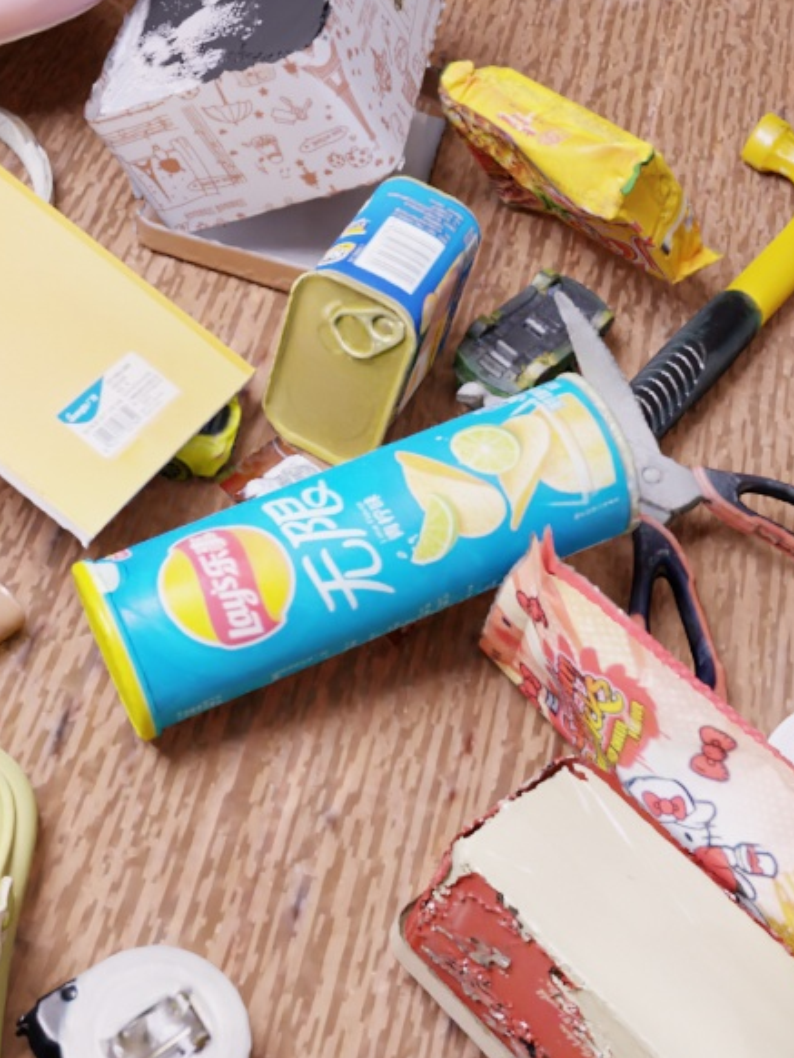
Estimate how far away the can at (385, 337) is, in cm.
72.5
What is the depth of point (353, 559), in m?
0.606
